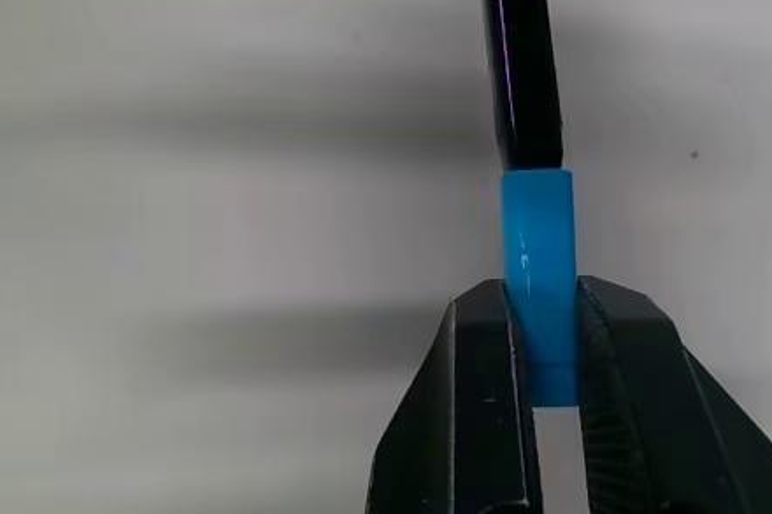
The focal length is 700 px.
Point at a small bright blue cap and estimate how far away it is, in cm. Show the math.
Position in the image: (537, 264)
Edges: (537, 168), (544, 405)
Size in pixels = sqrt((544 - 537)^2 + (405 - 168)^2) = 237 px
Physical size: about 3.2 cm
Depth = focal length * physical size / size in pixels = 700 * 3.2 / 237 = 9.5 cm
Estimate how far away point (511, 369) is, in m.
0.07
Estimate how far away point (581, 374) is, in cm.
8.9
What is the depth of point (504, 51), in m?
0.10
